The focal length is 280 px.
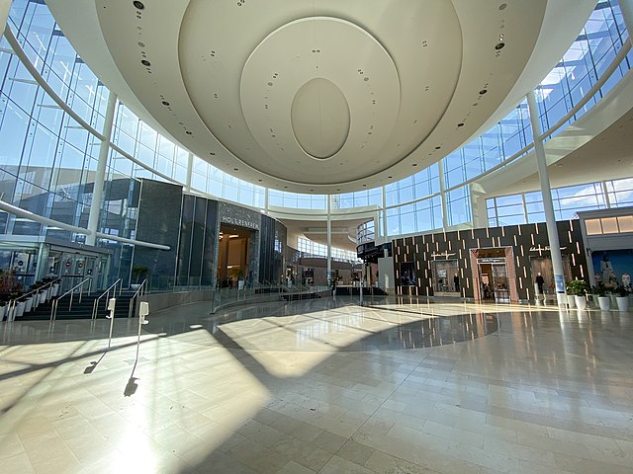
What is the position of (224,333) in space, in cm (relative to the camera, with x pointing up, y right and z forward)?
(-259, -249, 741)

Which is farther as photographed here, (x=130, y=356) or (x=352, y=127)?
(x=352, y=127)

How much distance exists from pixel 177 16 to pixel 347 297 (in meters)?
19.4

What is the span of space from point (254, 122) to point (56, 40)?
432 inches

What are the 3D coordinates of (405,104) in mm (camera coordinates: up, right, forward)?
(5237, 3485, 10844)

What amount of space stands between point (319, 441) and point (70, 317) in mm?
11738

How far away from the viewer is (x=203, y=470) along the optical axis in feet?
6.64

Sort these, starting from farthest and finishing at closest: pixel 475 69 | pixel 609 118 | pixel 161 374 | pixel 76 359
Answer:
pixel 609 118
pixel 475 69
pixel 76 359
pixel 161 374

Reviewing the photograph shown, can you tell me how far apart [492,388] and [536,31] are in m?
9.22

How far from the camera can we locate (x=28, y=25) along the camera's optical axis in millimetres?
11633

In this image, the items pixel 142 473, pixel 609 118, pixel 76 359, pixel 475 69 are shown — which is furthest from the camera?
pixel 609 118

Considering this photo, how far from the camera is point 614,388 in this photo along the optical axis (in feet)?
11.9

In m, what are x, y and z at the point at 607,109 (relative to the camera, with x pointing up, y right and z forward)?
(5.18, 11.79, 11.15)

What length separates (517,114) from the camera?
64.5 ft

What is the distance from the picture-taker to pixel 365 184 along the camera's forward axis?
60.4ft

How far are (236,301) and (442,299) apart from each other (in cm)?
1417

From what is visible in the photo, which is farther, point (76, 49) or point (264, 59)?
point (76, 49)

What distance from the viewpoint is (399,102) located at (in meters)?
10.6

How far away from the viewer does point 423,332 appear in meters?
7.55

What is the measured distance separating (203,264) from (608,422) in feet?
67.3

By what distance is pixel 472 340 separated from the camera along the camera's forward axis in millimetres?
6551

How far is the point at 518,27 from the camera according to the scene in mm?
7312
